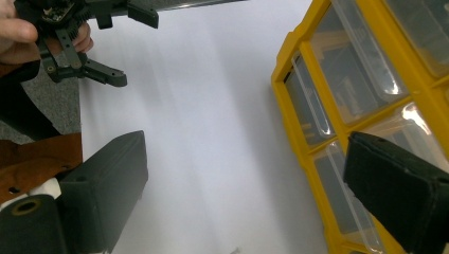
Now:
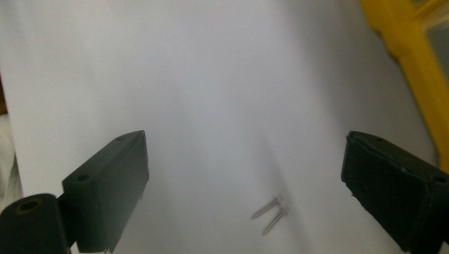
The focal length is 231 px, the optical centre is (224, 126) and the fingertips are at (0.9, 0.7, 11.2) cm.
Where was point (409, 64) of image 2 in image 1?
[309, 178]
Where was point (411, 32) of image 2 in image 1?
[308, 160]
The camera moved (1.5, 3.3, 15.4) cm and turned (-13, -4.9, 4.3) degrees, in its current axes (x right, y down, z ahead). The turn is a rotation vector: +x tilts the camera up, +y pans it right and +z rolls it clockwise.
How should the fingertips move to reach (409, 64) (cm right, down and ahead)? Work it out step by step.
In image 1: (309, 178)
Lens distortion: small
Without the rotation = (309, 178) rotated by (13, 4.9, -4.3) degrees = (332, 118)
Parallax in x = 332 - 409 = -77 px
Pixels from centre = 332 - 224 = 108 px
Depth = (focal length * move right - pixels from centre * move ahead) / parallax = (231 * 1.5 - 108 * 15.4) / (-77) = (346.5 - 1663.2) / (-77) = -1316.7 / (-77) = 17.1 cm
Right of the camera ~ 13.9 cm
Down from the camera ~ -4.7 cm
From the fingertips = (right, down, depth) - fingertips = (13.9, -4.7, 17.1) - (0.9, 0.7, 11.2) = (13.0, -5.4, 5.9) cm
Between the fingers? no
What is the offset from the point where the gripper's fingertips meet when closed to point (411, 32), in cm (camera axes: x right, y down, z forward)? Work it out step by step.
In image 1: (308, 160)
Lens distortion: small
Without the rotation = (308, 160) rotated by (13, 4.9, -4.3) degrees = (331, 100)
Parallax in x = 331 - 411 = -80 px
Pixels from centre = 331 - 224 = 107 px
Depth = (focal length * move right - pixels from centre * move ahead) / parallax = (231 * 1.5 - 107 * 15.4) / (-80) = (346.5 - 1647.8) / (-80) = -1301.3 / (-80) = 16.3 cm
Right of the camera ~ 13.4 cm
Down from the camera ~ -6.7 cm
From the fingertips = (right, down, depth) - fingertips = (13.4, -6.7, 16.3) - (0.9, 0.7, 11.2) = (12.5, -7.4, 5.1) cm
Between the fingers? no
